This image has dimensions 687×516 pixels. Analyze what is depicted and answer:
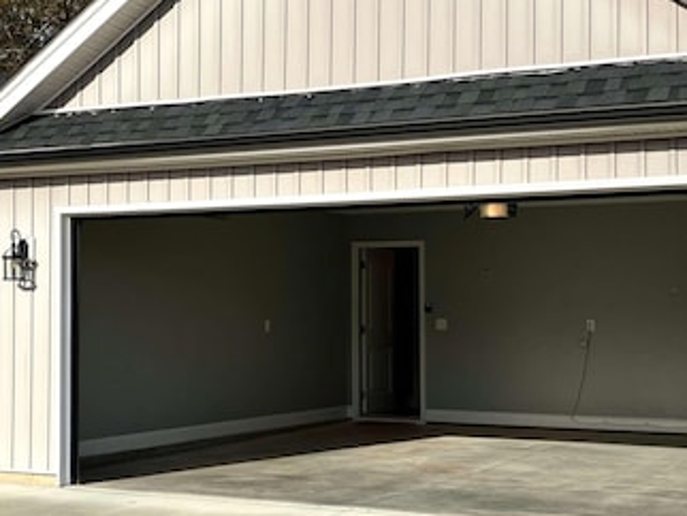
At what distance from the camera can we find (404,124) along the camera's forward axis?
8.94 meters

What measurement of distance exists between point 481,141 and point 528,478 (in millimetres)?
3709

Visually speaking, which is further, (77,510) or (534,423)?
(534,423)

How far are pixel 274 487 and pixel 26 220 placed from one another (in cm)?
315

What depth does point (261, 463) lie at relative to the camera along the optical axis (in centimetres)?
1228

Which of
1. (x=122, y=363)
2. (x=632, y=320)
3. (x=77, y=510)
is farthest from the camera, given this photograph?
(x=632, y=320)

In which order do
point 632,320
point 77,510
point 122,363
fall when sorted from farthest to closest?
point 632,320, point 122,363, point 77,510

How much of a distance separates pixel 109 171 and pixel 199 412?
15.3 feet

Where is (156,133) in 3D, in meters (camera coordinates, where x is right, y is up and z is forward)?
(-1.52, 1.02, 10.07)

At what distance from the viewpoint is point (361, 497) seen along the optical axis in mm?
10015

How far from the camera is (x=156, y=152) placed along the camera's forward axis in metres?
9.81

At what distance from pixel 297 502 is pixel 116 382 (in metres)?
3.58

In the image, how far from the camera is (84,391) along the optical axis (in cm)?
1212

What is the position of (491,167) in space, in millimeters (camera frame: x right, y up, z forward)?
(1044, 640, 9002)

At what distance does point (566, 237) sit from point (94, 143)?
7.77 m

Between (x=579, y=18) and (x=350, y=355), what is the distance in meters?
8.88

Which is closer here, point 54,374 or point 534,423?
point 54,374

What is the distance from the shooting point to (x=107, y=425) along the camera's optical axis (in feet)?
41.3

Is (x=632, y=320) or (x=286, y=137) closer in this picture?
(x=286, y=137)

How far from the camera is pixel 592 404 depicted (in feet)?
52.2

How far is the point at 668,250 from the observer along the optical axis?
15.6 m

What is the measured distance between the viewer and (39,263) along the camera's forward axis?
34.4 ft

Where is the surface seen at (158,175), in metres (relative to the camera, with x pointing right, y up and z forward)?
(-1.51, 0.67, 10.12)
